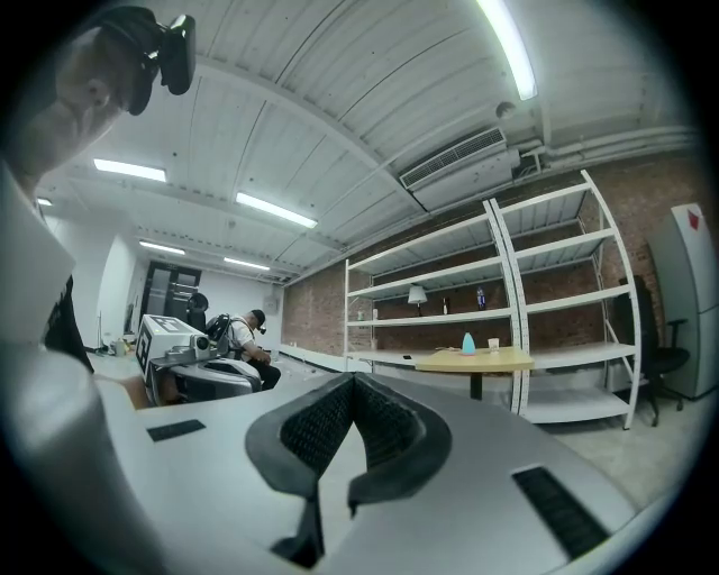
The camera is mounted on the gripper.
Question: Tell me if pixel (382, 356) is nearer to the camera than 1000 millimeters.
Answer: No.

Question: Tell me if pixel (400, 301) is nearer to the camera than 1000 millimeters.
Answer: No.

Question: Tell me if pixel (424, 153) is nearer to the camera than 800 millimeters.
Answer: No.

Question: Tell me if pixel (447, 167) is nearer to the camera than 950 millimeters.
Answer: No.

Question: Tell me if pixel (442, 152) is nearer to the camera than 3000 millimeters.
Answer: Yes.

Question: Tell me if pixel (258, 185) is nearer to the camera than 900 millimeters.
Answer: No.

